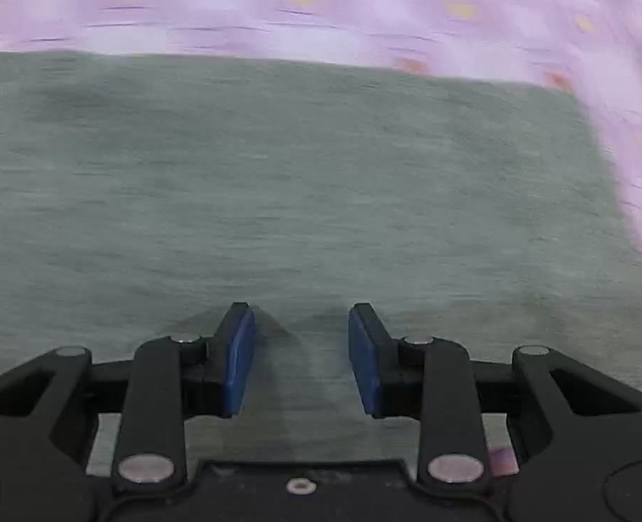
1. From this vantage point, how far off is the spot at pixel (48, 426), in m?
0.07 m.
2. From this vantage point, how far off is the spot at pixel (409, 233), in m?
0.17 m.
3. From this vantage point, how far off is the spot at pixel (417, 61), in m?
0.20 m.
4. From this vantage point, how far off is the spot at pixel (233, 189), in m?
0.17 m.
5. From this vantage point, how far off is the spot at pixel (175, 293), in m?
0.15 m.
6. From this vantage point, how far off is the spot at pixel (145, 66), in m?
0.18 m.
